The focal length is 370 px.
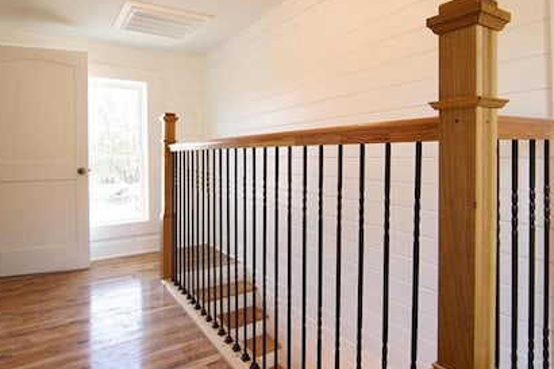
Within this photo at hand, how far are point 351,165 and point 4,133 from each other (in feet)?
9.97

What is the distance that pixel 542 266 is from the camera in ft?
4.77

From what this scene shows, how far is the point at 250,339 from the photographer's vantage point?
2.94m

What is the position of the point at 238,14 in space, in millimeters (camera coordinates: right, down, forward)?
(-335, -1501, 3123)

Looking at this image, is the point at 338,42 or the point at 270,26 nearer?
the point at 338,42

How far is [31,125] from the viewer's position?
3.35 m

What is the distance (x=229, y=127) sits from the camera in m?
3.96

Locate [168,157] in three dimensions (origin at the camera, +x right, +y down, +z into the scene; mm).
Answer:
(-872, -231, 2982)

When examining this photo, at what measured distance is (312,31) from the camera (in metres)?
2.62

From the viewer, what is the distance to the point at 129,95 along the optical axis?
4.17 metres

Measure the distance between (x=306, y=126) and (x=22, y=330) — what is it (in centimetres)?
224

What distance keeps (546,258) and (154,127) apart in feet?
12.4

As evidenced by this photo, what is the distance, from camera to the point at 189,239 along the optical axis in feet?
9.28

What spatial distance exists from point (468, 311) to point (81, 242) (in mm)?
3566

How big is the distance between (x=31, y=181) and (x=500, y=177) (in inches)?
144

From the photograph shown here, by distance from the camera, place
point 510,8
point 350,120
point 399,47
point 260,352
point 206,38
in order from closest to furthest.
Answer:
point 510,8 → point 399,47 → point 350,120 → point 260,352 → point 206,38

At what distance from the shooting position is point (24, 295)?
2939 mm

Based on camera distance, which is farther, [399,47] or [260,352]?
[260,352]

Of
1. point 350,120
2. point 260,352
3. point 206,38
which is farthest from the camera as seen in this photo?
point 206,38

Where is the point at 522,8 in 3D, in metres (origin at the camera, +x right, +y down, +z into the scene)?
(1.00, -0.72, 1.43)

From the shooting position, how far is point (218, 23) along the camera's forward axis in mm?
3343

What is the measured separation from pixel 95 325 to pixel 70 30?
2723 mm

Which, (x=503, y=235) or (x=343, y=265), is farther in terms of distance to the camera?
(x=343, y=265)
